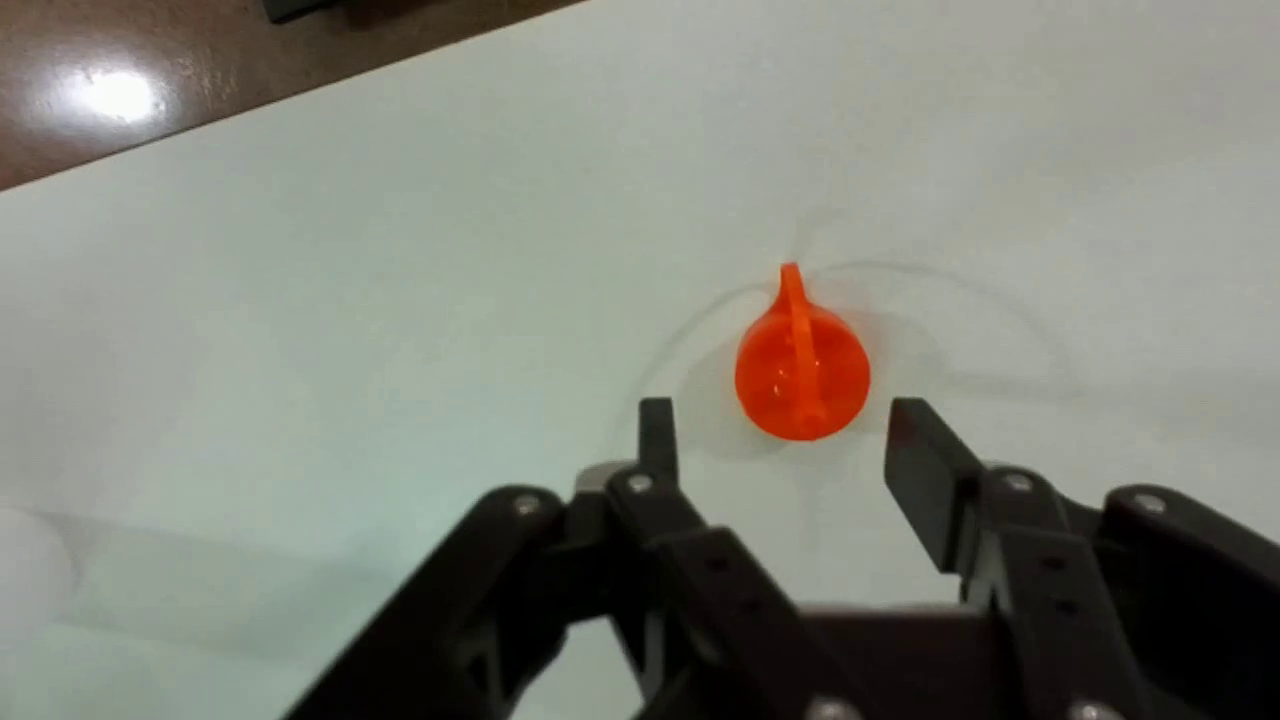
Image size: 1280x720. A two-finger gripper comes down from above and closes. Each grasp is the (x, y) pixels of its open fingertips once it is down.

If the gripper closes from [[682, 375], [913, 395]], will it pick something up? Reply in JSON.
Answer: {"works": true}

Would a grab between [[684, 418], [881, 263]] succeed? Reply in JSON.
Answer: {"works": true}

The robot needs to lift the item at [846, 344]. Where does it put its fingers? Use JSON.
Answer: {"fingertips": [[702, 381], [897, 337]]}

